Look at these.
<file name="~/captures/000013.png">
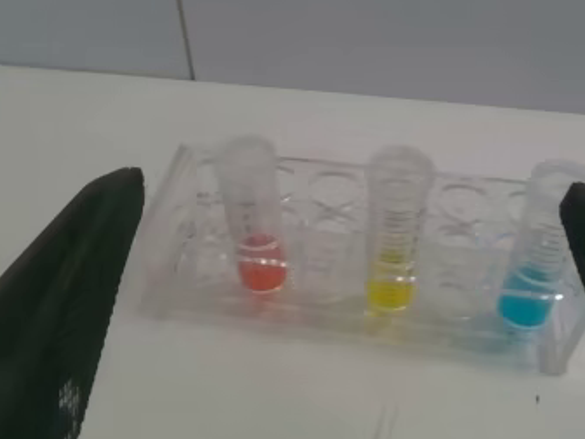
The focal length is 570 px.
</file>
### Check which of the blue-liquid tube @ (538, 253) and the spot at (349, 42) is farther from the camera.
the spot at (349, 42)

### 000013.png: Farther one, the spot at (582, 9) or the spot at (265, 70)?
the spot at (265, 70)

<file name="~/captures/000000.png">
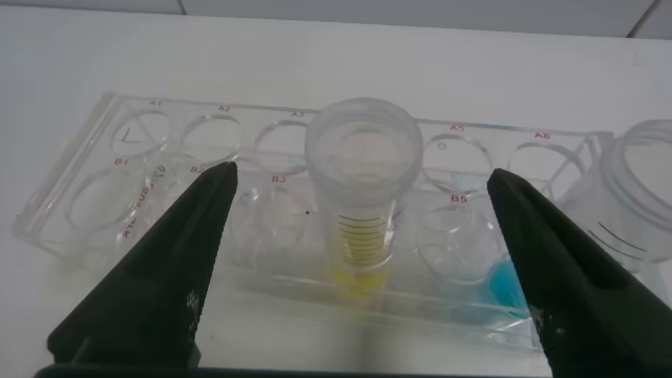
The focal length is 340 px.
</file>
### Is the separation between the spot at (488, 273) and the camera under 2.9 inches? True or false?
false

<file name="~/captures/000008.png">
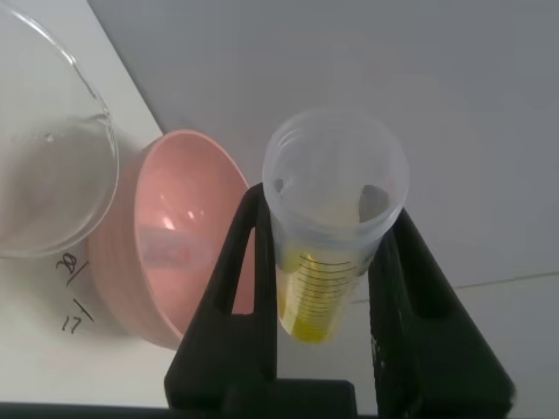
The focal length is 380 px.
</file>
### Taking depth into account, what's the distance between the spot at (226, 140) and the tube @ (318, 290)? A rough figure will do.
10 inches

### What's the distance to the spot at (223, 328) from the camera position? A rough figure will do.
3 inches

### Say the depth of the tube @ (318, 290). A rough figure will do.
4 inches

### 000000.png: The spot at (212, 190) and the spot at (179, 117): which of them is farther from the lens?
the spot at (179, 117)

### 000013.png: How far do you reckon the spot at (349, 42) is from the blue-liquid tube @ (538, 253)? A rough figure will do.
11 inches

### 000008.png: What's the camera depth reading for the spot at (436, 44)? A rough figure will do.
11 inches

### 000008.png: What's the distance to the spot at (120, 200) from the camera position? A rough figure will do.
8 inches

